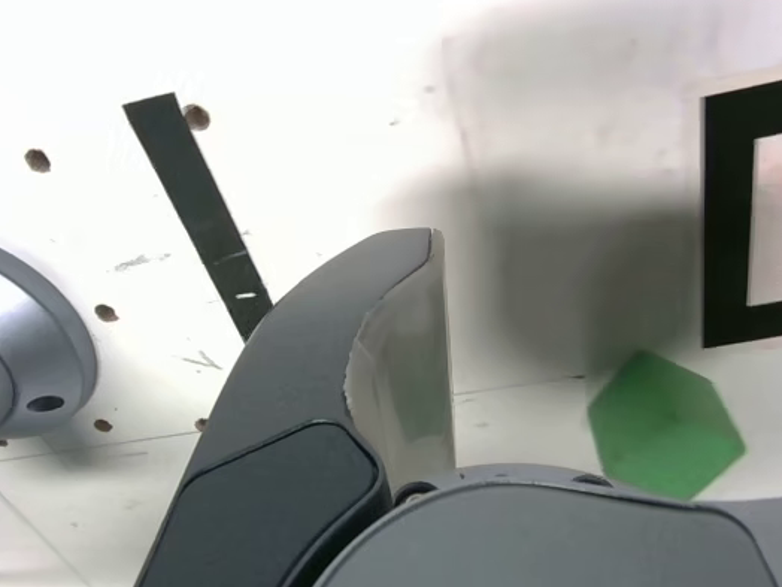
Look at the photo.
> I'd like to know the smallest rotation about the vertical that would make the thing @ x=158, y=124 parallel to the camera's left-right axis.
Around 73°.
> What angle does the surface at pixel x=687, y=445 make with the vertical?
Around 78°.
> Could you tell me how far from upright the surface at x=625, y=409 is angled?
Around 1°.
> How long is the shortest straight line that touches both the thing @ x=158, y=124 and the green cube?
Around 14 cm.
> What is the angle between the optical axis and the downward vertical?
Around 33°.
